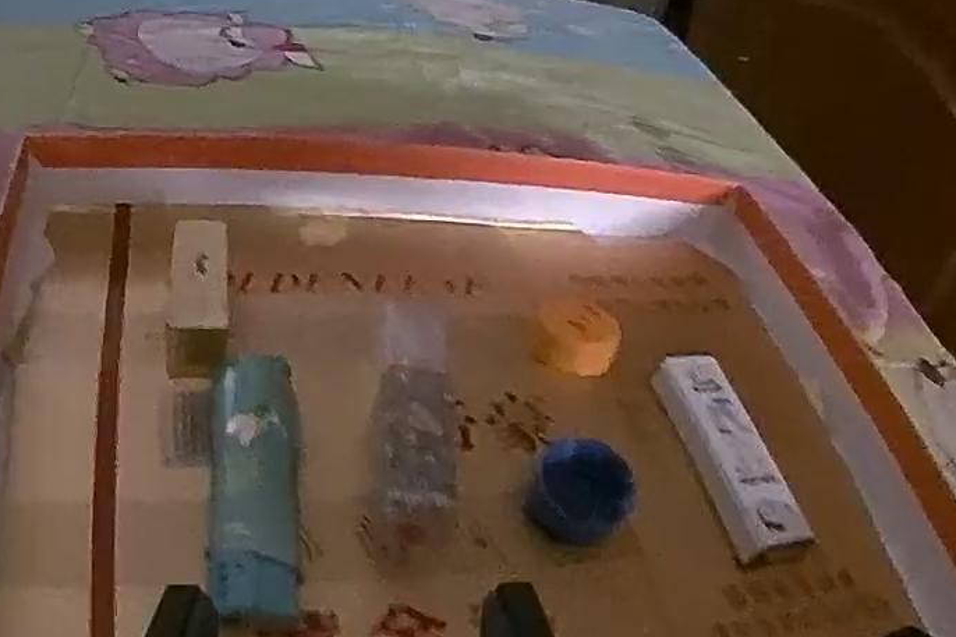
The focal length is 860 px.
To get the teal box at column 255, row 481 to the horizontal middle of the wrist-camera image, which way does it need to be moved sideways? right
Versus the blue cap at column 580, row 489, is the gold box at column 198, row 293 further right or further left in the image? left
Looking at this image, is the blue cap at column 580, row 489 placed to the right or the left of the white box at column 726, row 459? left
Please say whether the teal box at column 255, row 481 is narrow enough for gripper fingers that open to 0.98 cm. no
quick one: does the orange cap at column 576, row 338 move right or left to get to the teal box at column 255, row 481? left
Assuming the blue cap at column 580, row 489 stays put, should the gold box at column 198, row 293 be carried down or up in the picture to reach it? down
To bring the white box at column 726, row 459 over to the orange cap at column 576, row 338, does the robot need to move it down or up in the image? up
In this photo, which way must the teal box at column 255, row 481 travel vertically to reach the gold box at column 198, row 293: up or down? up
